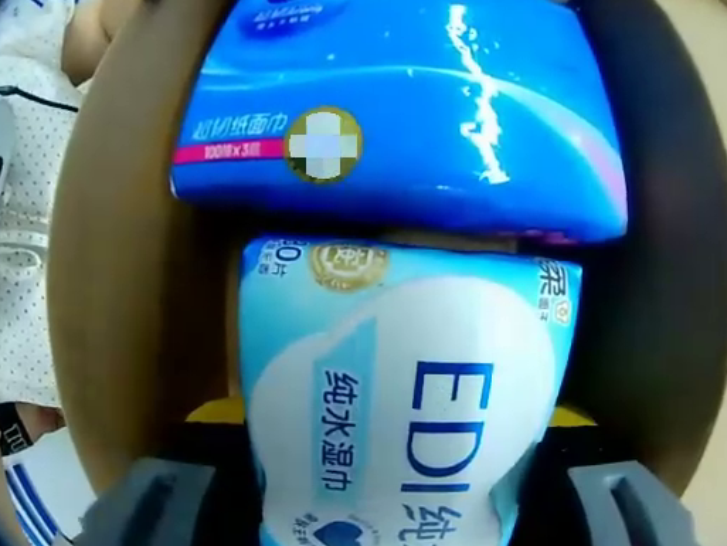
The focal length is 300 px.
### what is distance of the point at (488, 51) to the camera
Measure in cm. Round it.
6

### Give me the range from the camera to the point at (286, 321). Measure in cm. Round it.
7

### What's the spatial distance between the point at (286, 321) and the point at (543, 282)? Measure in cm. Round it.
6

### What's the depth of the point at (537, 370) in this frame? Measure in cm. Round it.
6

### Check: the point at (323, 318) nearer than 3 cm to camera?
no

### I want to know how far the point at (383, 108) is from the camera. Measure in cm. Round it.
6

